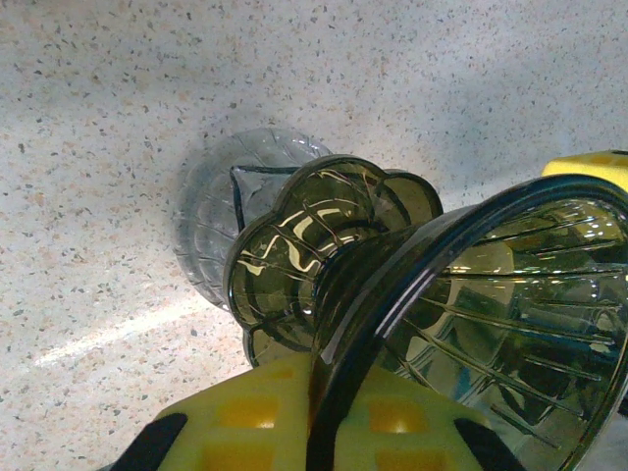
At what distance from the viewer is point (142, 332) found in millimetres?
221

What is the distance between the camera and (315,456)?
0.061 m

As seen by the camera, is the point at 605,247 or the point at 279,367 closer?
the point at 279,367

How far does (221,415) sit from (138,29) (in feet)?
0.638

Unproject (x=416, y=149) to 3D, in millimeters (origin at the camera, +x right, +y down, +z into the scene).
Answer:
(74, -62, 276)

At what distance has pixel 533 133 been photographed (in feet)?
1.070

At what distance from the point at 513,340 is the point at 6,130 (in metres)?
0.231

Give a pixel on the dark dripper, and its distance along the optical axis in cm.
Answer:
(461, 324), 13.6 cm

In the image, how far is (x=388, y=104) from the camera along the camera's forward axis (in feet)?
0.846

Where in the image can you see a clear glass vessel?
(211, 235)

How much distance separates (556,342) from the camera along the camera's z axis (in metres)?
0.124

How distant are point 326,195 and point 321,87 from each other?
0.405 ft

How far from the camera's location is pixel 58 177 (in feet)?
0.612

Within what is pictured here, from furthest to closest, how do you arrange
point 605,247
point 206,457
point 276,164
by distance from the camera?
point 276,164
point 605,247
point 206,457

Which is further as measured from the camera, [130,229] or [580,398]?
[130,229]

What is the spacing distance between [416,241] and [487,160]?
0.891ft

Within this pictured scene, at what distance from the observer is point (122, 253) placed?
0.207m

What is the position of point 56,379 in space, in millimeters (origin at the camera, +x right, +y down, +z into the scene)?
(-140, 79, 206)

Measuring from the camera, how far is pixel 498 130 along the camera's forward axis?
0.307 m
